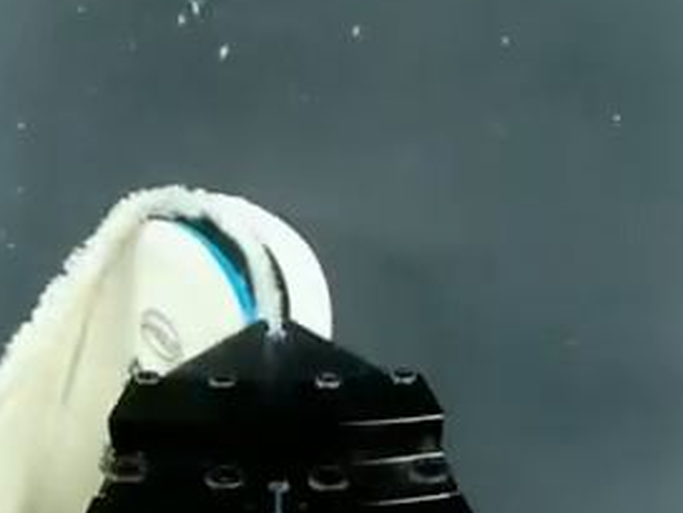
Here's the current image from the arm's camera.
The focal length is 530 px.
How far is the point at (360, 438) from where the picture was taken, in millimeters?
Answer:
~83 mm.
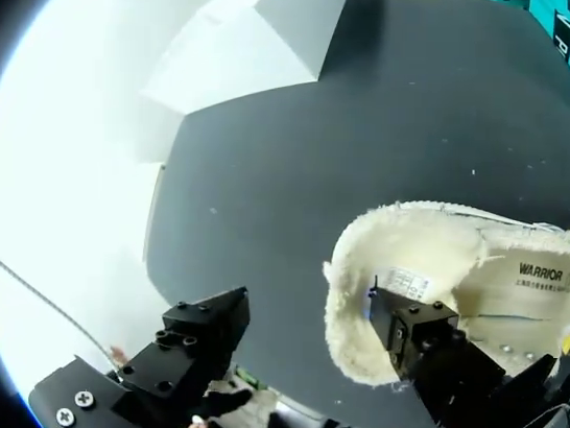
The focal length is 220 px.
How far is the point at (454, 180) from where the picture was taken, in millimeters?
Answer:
~151 mm.
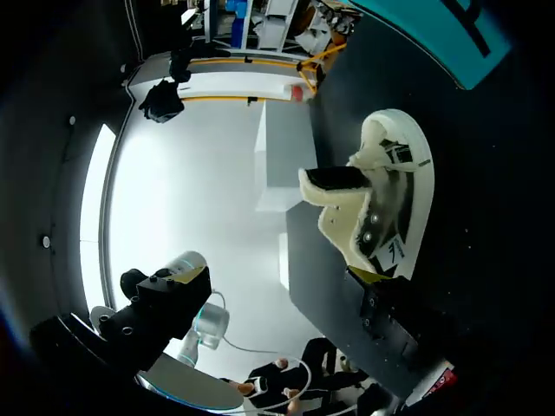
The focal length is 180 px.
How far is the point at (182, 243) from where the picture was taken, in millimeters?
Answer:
~1428 mm.
